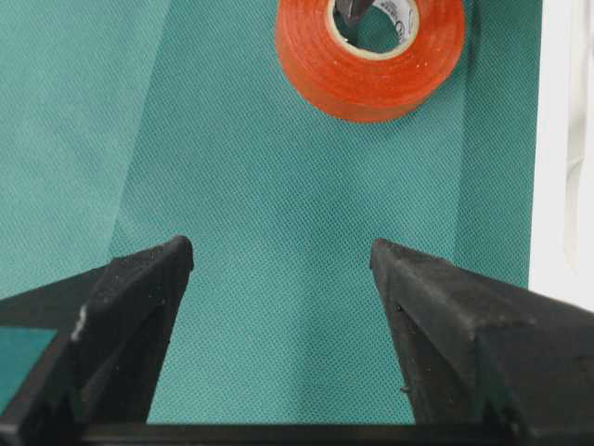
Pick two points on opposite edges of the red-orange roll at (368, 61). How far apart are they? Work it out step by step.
True size ≈ 6.9 cm
Endpoints: (280, 61), (457, 61)
Size in the image = 457 - 280 = 177 px
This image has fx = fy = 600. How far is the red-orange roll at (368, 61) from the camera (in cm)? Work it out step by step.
Depth = focal length · true size / size in the image = 600 · 6.9 / 177 = 23.4 cm
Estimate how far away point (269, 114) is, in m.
0.241
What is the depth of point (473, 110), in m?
0.251
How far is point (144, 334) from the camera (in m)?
0.128
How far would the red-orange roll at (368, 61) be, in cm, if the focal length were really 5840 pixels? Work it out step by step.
Depth = focal length · true size / size in the image = 5840 · 6.9 / 177 = 227.7 cm
